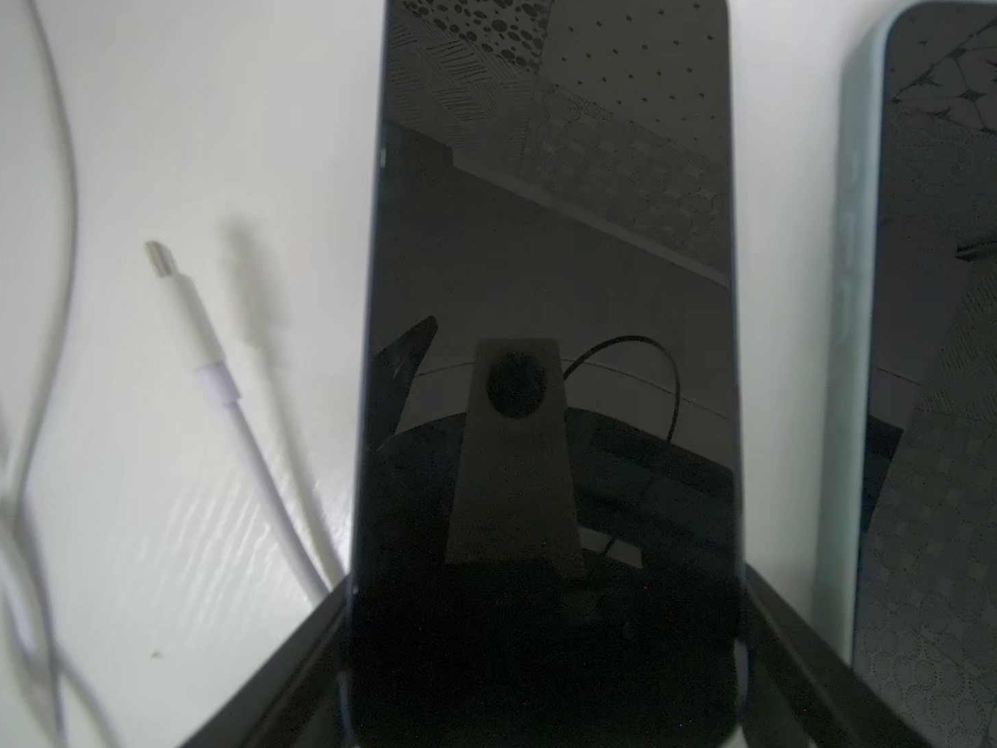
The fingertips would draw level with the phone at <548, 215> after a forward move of 32 mm.
